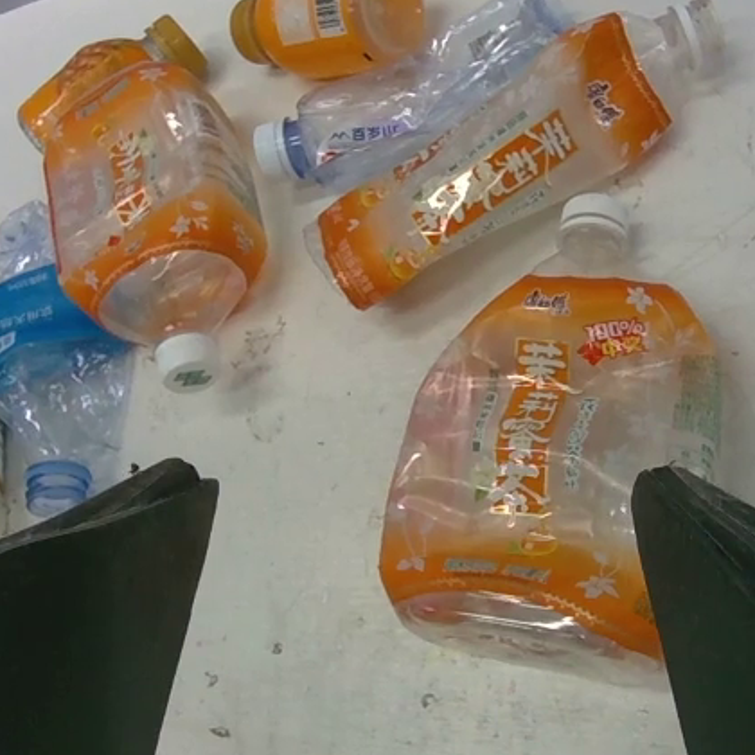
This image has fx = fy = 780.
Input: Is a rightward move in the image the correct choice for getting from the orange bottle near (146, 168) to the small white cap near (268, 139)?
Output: yes
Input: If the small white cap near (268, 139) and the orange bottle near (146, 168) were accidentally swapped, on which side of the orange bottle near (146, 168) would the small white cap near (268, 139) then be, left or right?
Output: left
